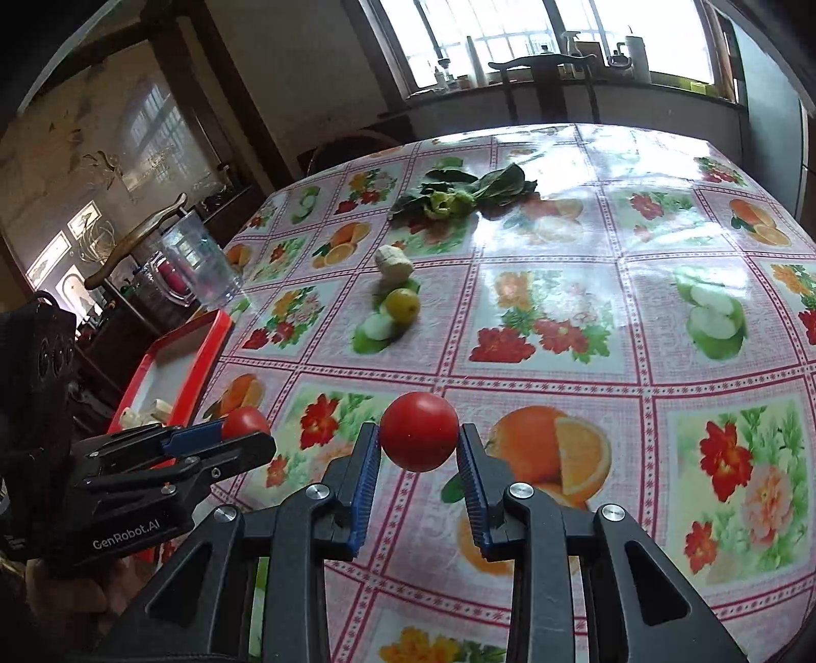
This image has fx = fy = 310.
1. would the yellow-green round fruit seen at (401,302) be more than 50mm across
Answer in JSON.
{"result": false}
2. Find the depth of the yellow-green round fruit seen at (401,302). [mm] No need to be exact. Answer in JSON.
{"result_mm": 227}
